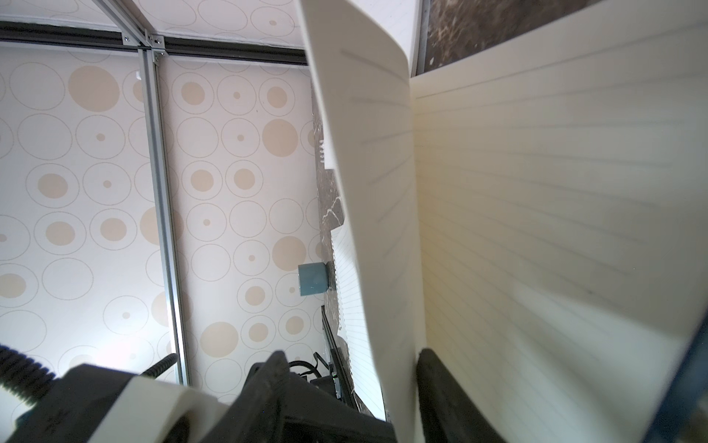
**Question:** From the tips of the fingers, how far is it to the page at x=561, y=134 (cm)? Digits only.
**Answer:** 10.6

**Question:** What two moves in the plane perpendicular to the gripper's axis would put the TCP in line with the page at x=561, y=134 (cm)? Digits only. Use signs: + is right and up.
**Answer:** [7.1, 7.4]

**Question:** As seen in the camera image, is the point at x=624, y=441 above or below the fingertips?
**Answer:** below

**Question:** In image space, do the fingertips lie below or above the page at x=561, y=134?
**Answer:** below

